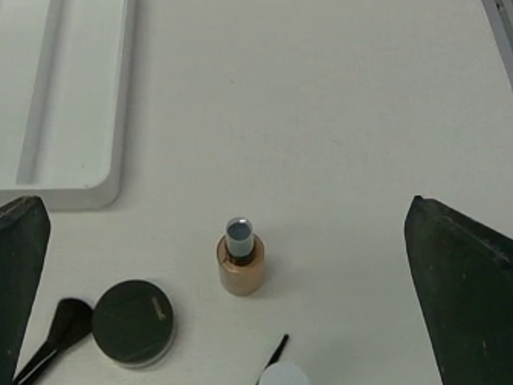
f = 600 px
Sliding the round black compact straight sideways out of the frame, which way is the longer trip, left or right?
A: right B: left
A
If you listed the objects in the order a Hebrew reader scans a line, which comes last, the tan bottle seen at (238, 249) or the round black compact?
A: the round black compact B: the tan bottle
A
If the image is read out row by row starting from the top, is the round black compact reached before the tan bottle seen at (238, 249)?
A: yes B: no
B
